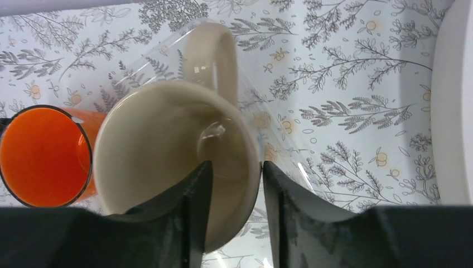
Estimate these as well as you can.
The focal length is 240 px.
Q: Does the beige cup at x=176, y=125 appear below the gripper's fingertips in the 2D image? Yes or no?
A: No.
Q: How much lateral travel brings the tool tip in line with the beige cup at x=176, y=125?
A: Measured sideways from the fingers, the position of the beige cup at x=176, y=125 is 1.7 inches left.
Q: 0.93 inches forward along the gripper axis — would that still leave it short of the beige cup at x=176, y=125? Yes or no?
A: Yes
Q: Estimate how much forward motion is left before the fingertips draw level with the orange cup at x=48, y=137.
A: Along where the gripper points, the separation between its tips and the orange cup at x=48, y=137 is 2.6 inches.
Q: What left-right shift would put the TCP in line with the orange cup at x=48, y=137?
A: With respect to the gripper tips, the lateral displacement of the orange cup at x=48, y=137 is 7.2 inches left.
